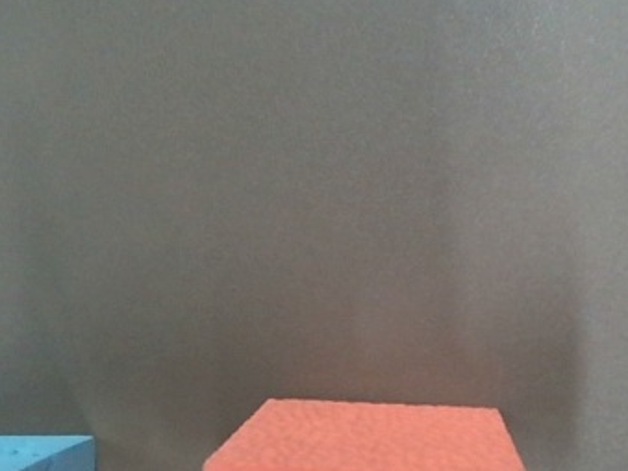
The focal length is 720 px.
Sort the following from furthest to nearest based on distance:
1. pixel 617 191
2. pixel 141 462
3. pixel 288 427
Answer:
pixel 141 462, pixel 617 191, pixel 288 427

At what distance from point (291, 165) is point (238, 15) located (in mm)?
42

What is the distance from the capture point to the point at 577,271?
0.579 ft

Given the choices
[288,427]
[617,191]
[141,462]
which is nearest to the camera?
[288,427]

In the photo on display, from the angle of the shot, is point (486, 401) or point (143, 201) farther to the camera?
point (143, 201)

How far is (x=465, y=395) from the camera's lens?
0.180m

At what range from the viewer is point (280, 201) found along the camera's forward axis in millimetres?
193

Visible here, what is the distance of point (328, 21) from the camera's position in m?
0.193

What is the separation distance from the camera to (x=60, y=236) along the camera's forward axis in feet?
0.669

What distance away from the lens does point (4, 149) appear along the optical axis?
208mm

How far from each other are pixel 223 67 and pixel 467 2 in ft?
0.216

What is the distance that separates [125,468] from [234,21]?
4.82 inches

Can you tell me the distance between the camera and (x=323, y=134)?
19.1 centimetres

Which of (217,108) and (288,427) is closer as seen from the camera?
(288,427)

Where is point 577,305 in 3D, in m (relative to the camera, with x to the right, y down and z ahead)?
(0.067, 0.018, 0.176)

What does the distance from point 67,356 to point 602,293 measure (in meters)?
0.143

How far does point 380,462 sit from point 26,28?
0.504 feet

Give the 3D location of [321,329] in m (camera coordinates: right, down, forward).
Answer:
(0.002, 0.025, 0.188)

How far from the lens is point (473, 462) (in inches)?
5.06

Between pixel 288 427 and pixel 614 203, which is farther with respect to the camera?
pixel 614 203

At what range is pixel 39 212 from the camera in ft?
0.674

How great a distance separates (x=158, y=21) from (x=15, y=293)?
3.25 inches

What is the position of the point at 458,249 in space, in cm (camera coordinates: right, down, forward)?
(3.7, 0.4, 18.3)
